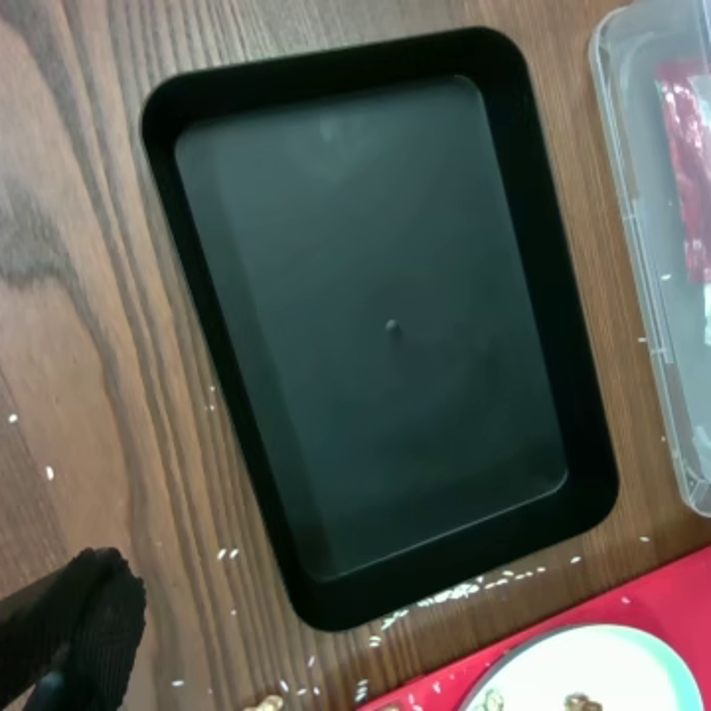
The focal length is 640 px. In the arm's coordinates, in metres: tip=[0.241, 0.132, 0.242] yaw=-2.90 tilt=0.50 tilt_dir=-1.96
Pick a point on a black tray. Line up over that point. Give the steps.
Black tray: pixel (352, 170)
Where the gripper would land: (294, 391)
Offset right in the image ~ 0.030 m
Offset up in the image ~ 0.117 m
Image right, in the arm's axes = (cos(yaw), sin(yaw)) = (cos(-2.90), sin(-2.90)) = (-0.971, -0.239)
Image up, in the arm's axes = (-sin(yaw), cos(yaw)) = (0.239, -0.971)
Move = offset right * image right + offset up * image up = 0.030 * (-0.971, -0.239) + 0.117 * (0.239, -0.971) = (-0.001, -0.121) m
New position = tip + move = (0.241, 0.132) + (-0.001, -0.121) = (0.240, 0.011) m
Length of the move = sqrt((-0.001)**2 + (-0.121)**2) = 0.121 m
Lined up to begin with (within 0.02 m)? 0.121 >= 0.02, so no
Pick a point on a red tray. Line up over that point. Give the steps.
Red tray: pixel (686, 603)
Where the gripper would land: (294, 391)
Offset right in the image ~ 0.254 m
Offset up in the image ~ -0.147 m
Image right, in the arm's axes = (cos(yaw), sin(yaw)) = (cos(-2.90), sin(-2.90)) = (-0.971, -0.239)
Image up, in the arm's axes = (-sin(yaw), cos(yaw)) = (0.239, -0.971)
Move = offset right * image right + offset up * image up = 0.254 * (-0.971, -0.239) + (-0.147) * (0.239, -0.971) = (-0.282, 0.082) m
New position = tip + move = (0.241, 0.132) + (-0.282, 0.082) = (-0.041, 0.214) m
Length of the move = sqrt((-0.282)**2 + 0.082**2) = 0.294 m
Lined up to begin with (within 0.02 m)? 0.294 >= 0.02, so no
